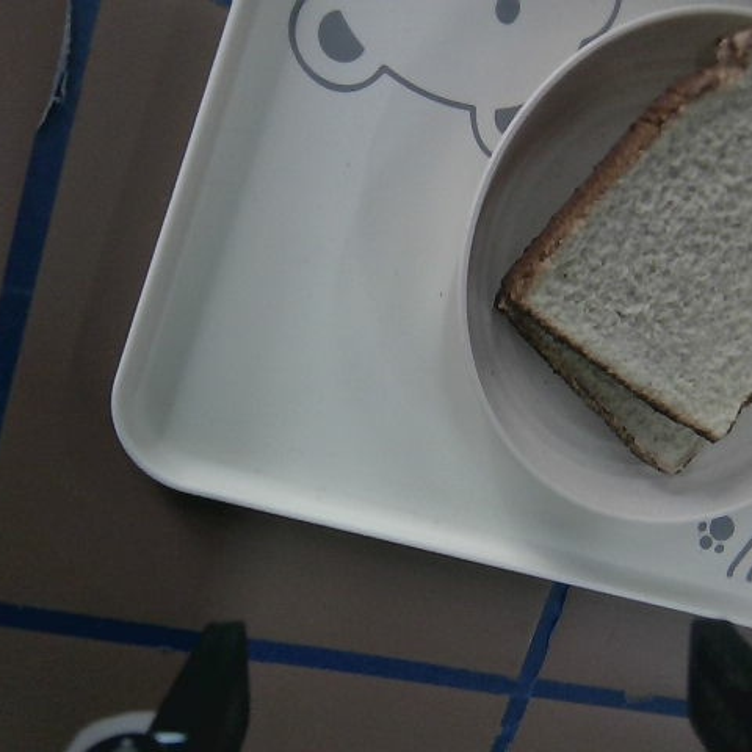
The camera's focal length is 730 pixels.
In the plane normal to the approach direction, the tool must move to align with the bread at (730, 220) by 3.9 inches right and 4.0 inches up.
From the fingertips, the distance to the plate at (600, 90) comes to 8.1 inches.
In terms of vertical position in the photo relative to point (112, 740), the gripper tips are further up.
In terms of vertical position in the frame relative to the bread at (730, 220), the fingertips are further down.
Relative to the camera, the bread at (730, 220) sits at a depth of 9.9 inches.
